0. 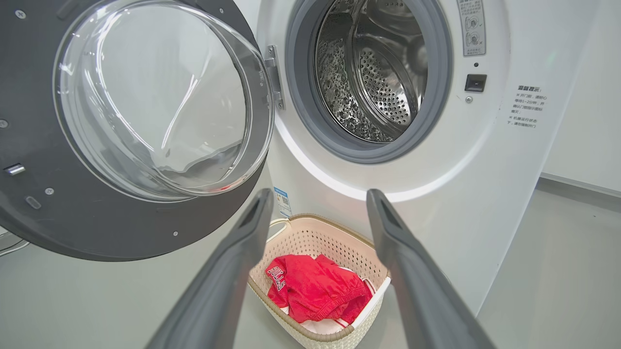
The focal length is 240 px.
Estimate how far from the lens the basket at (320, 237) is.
61.1 cm or so.
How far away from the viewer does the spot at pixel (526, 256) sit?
About 59.5 cm.
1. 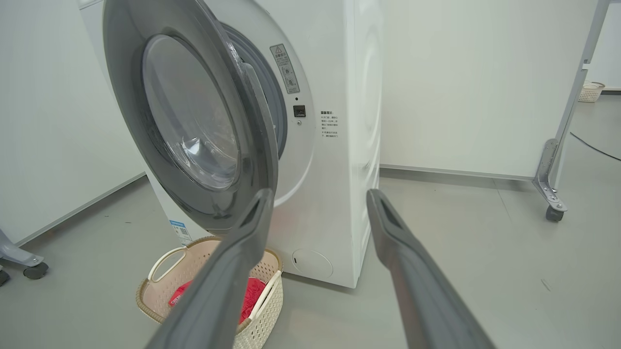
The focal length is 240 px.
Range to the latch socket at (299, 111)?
Estimated at 43.3 cm.
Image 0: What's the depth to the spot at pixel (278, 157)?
The spot at pixel (278, 157) sits about 63.7 cm away.
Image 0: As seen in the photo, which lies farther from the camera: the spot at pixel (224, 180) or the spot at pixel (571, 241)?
It would be the spot at pixel (571, 241).
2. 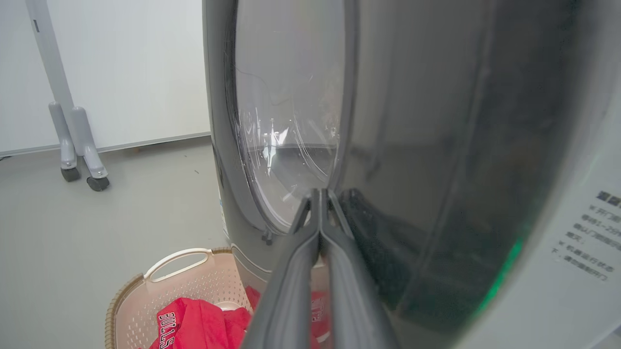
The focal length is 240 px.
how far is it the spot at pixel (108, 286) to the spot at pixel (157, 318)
Straight line: 22.9 cm.
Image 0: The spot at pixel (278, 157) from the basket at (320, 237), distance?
approx 23.8 cm
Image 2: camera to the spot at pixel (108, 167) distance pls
About 93.9 cm.
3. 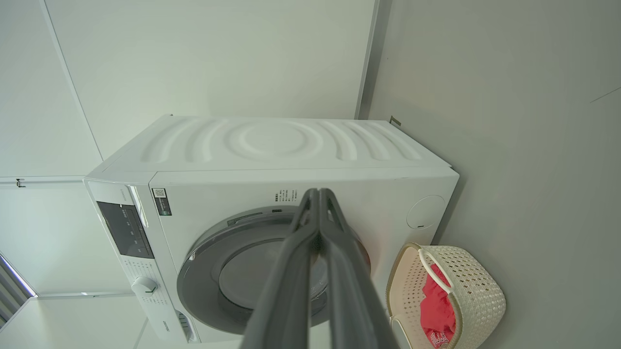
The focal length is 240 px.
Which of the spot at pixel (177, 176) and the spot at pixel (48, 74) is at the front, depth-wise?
That's the spot at pixel (177, 176).
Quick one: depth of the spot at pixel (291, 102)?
That's 97.7 cm.
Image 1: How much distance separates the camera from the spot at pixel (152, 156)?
The camera is 57.3 cm from the spot at pixel (152, 156).
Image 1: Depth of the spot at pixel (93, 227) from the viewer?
104.2 cm or so.
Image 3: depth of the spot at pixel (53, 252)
Around 128.4 cm.
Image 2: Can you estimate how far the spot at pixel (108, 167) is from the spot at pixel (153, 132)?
About 23.8 cm.
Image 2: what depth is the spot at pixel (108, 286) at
Looks like 50.9 cm.
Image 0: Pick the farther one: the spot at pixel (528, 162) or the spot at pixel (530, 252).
The more distant is the spot at pixel (530, 252).
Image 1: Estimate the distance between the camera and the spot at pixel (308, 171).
Its depth is about 46.8 cm.
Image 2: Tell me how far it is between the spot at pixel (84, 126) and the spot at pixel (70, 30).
That's roughly 29.8 cm.
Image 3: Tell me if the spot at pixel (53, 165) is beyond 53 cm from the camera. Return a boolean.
True
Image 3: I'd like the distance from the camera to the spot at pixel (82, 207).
Somewhere near 115.9 cm.
